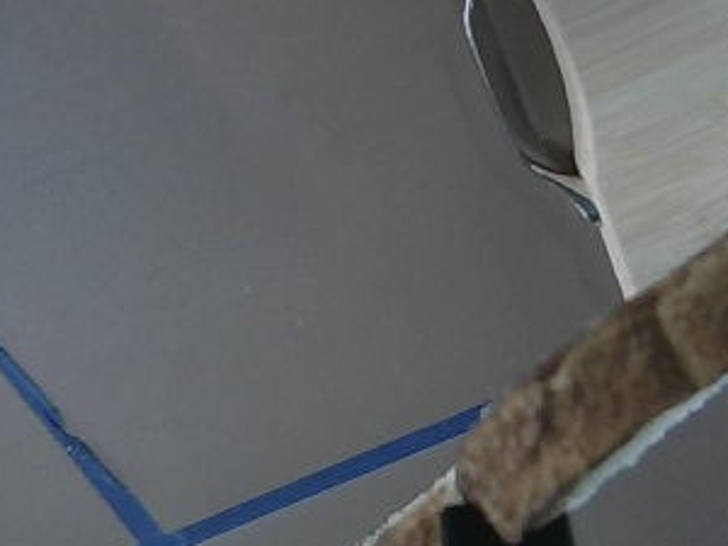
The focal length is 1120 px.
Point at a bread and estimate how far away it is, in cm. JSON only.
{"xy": [569, 425], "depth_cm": 14.9}
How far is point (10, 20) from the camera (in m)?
0.299
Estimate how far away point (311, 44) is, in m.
0.318
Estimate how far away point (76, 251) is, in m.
0.339
